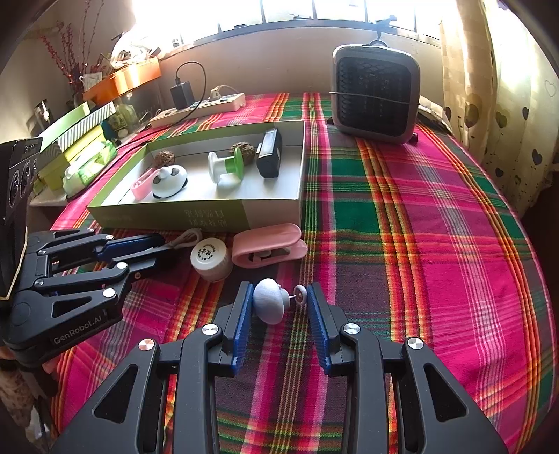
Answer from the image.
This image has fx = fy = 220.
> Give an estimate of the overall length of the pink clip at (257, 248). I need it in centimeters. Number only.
4.5
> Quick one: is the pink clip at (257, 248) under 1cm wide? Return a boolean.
false
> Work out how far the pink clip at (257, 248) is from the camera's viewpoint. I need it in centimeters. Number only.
13.2
